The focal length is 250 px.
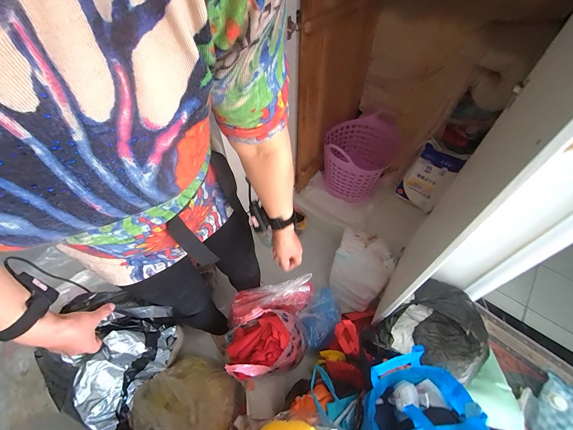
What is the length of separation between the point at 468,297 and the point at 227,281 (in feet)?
3.93

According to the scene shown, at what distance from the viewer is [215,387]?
921 millimetres

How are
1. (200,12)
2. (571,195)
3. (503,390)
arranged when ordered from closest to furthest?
(200,12) < (571,195) < (503,390)

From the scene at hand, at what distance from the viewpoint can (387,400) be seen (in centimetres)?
73.8

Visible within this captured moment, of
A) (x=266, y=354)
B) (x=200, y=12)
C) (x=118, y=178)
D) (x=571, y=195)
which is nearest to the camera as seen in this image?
(x=200, y=12)

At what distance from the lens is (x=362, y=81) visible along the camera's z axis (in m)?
1.45

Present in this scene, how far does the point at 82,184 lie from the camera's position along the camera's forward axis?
209mm

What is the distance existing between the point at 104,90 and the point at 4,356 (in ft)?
3.75

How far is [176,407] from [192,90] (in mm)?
1039

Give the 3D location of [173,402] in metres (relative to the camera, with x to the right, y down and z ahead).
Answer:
(-0.388, 0.641, 0.862)

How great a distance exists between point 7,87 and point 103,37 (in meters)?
0.06

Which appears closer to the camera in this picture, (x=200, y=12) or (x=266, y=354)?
(x=200, y=12)

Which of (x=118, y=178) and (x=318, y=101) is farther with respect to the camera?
(x=318, y=101)

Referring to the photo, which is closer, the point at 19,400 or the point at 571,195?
the point at 571,195

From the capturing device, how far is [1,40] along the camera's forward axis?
0.423ft

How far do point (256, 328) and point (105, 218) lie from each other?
773 millimetres

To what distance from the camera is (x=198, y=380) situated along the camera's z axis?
0.94 meters

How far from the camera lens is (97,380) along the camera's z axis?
1.855ft

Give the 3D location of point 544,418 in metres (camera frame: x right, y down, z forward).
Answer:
(0.954, 0.754, 0.934)

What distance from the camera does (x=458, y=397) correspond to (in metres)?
0.69

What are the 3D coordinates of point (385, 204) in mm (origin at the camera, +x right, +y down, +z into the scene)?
(633, -70, 1619)

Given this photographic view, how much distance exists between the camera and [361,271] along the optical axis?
3.721 ft

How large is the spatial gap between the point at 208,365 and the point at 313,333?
0.45 meters
